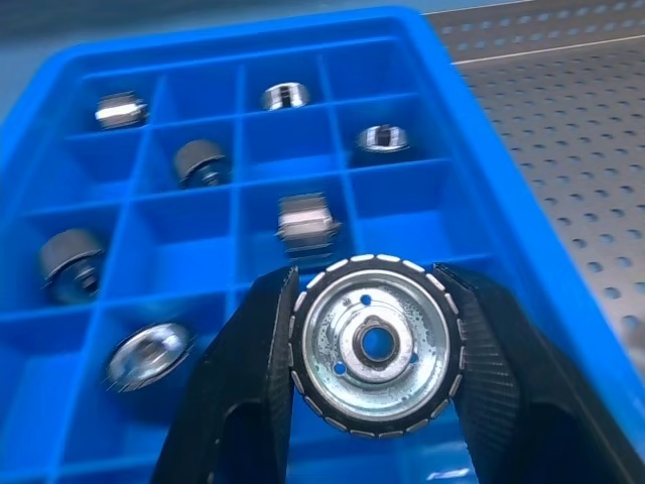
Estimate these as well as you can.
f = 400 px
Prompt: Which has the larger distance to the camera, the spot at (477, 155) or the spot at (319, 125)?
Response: spot at (319, 125)

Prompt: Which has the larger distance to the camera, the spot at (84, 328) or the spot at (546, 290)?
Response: spot at (84, 328)

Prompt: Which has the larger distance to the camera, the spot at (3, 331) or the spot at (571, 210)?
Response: spot at (571, 210)

